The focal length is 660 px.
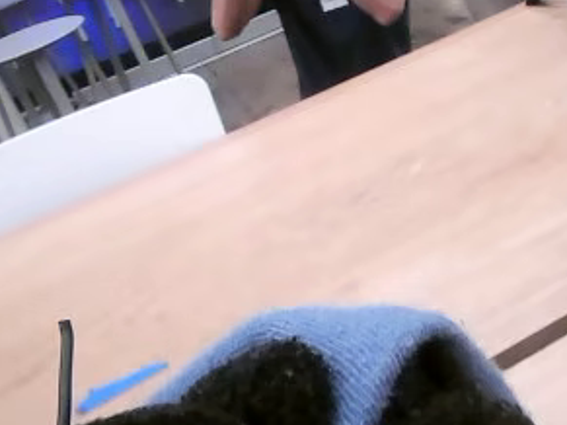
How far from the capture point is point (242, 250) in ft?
2.108

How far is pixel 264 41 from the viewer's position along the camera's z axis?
12.323 feet

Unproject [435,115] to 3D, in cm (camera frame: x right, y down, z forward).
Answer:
(17.3, -10.9, 74.1)

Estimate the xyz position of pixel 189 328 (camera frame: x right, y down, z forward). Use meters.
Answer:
(-0.077, 0.094, 0.569)

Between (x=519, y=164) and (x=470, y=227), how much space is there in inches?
3.80

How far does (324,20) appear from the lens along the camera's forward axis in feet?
4.455

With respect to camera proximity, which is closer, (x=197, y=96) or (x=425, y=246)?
(x=425, y=246)

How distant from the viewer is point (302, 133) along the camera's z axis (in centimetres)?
81.9

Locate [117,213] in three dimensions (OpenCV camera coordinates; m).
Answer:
(-0.197, 0.000, 0.804)

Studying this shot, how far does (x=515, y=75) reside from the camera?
0.764 m

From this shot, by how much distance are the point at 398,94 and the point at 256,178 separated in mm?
219

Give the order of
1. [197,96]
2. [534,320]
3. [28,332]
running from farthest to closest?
[197,96]
[28,332]
[534,320]

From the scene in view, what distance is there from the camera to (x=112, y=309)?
2.074 feet

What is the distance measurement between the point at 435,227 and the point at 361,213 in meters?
0.081

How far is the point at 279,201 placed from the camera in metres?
0.693

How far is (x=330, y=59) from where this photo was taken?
1.415 m

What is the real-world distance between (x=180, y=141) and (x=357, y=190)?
0.317 m

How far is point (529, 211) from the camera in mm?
549

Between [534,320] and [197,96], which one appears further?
[197,96]

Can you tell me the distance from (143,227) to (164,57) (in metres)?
2.966

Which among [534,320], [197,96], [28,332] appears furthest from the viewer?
[197,96]

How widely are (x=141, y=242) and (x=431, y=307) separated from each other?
34.5 centimetres

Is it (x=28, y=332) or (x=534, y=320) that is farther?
(x=28, y=332)
